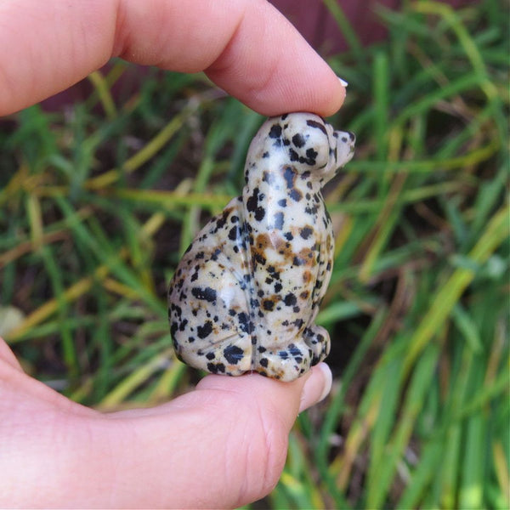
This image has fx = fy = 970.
- Is the dalmatian jasper stone's width bigger than 6.5 centimetres? (Y/N)
- N.
- Can u tell how long the dalmatian jasper stone is
Roughly is fine.
- close to 5 centimetres
- please estimate depth for the dalmatian jasper stone
Roughly is fine.
- It's about 18 centimetres away.
